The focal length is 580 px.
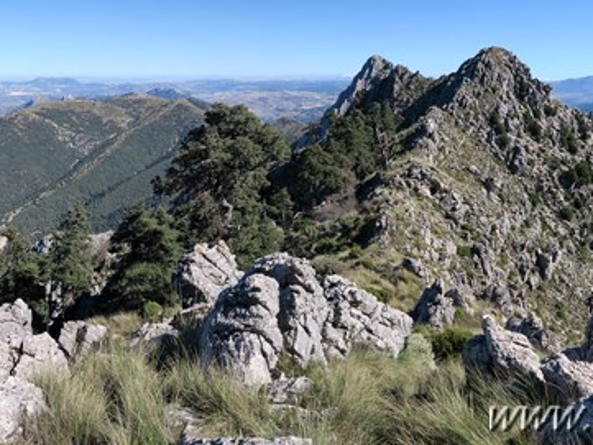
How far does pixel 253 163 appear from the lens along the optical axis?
42.0 meters

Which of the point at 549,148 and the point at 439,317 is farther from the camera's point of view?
the point at 549,148

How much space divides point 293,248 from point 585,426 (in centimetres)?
3931

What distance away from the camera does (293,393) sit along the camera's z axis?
23.7ft

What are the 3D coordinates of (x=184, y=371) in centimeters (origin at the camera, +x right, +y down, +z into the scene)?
(-151, 202, 780)

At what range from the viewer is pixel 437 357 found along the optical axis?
1604 centimetres

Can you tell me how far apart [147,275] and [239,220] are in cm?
960

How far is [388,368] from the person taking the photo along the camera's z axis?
30.3ft

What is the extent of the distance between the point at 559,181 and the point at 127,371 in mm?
74346

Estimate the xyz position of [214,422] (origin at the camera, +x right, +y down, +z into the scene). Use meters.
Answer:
(-0.86, 2.08, 6.02)

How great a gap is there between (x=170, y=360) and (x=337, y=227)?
3864 centimetres

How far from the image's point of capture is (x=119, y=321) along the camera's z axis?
82.9 feet

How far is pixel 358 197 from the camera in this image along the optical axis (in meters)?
53.8

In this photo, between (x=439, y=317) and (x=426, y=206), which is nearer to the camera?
(x=439, y=317)

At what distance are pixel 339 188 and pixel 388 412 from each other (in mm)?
49266

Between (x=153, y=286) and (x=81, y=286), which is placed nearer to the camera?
(x=153, y=286)

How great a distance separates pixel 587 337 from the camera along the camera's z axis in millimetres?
19075

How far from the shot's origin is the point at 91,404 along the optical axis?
19.7ft

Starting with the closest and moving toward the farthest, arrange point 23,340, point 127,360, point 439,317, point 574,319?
point 127,360, point 23,340, point 439,317, point 574,319

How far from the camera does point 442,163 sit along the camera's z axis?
65.2 m

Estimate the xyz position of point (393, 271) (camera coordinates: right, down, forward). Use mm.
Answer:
(6115, 3132, 37513)

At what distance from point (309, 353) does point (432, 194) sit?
45337mm

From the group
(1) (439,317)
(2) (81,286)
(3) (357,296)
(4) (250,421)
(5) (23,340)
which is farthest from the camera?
(2) (81,286)
